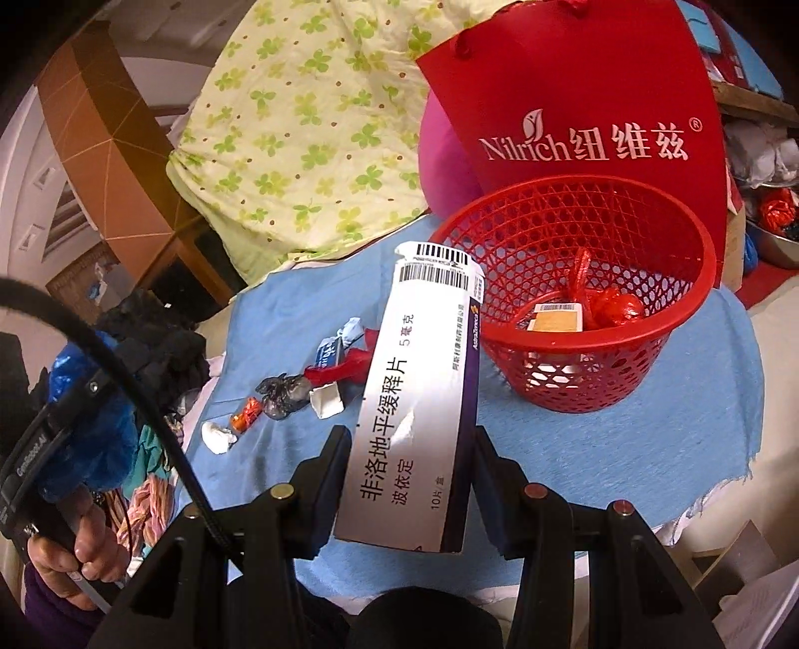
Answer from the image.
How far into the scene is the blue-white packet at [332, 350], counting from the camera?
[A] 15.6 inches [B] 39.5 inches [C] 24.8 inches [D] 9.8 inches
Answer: A
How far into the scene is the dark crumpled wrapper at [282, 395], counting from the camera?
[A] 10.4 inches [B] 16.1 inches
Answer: B
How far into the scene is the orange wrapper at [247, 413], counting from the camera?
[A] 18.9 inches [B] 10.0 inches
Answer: A
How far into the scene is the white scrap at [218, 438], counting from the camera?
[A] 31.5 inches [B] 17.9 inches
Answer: B
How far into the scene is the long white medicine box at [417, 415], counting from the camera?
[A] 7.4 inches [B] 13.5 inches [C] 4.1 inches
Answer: C
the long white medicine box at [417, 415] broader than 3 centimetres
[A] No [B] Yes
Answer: B
